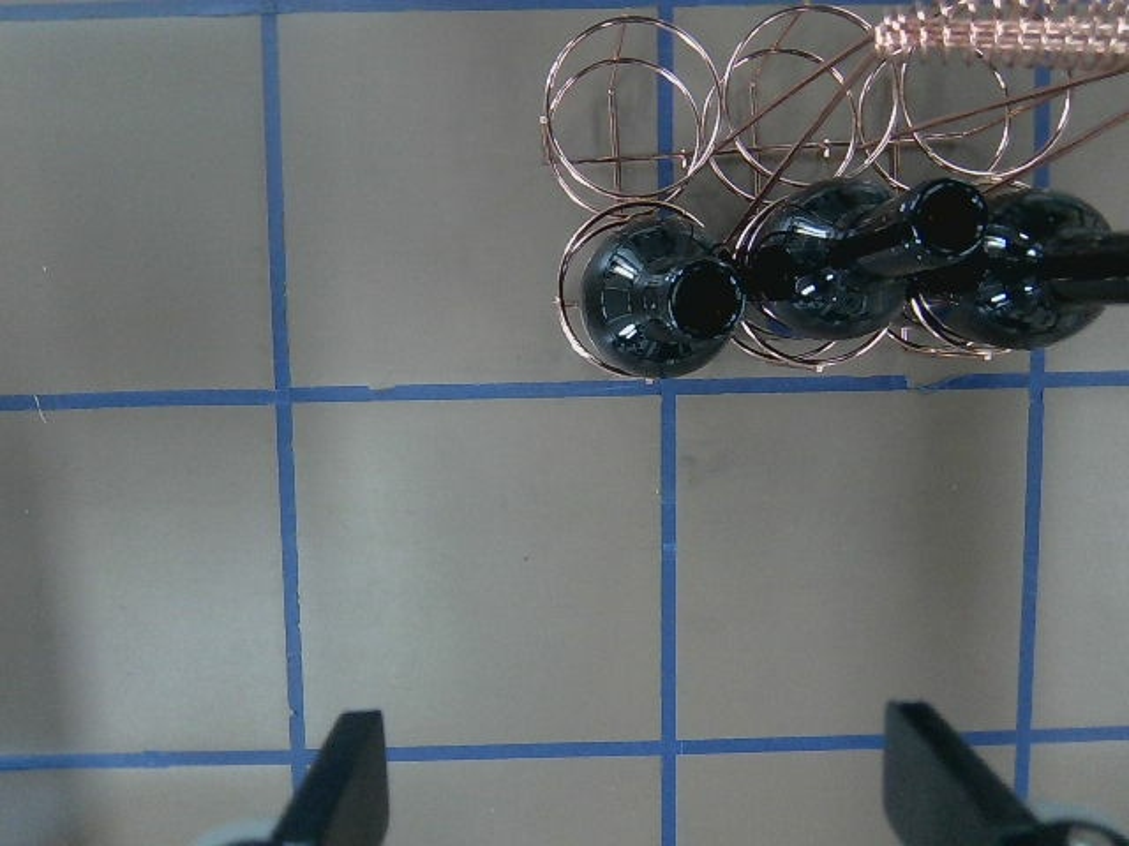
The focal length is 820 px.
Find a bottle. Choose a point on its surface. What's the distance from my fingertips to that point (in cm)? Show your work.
Where the fingertips would meet: at (630, 724), depth ≈ 16.0 cm
Bottle: at (664, 300), depth ≈ 26.7 cm
Forward = object depth - fingertip depth = 26.7 - 16.0 = 10.7 cm
Right of the fingertips ≈ 1.8 cm
Down from the fingertips ≈ -9.8 cm
Straight-line distance = √(forward² + right² + down²) = √(10.7² + 1.8² + (-9.8)²) = 14.6 cm
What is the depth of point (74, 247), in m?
0.505
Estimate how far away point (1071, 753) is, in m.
0.546
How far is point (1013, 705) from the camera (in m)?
0.542
